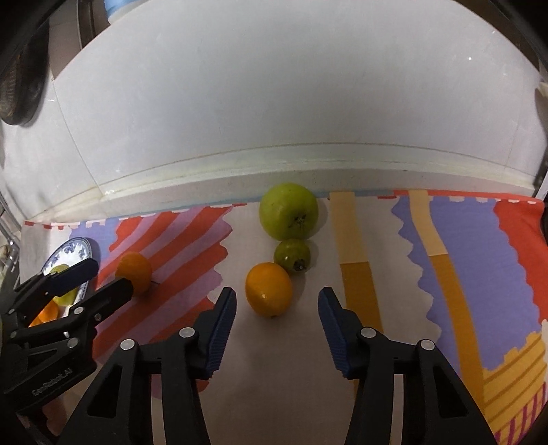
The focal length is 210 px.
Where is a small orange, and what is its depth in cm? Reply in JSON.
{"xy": [269, 292], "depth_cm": 13.0}
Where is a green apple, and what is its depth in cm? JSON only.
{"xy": [288, 209], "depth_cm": 15.9}
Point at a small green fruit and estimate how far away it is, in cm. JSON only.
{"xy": [291, 254], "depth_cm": 15.0}
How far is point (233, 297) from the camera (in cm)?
11.1
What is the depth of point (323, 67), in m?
0.13
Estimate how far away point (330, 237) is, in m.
0.18
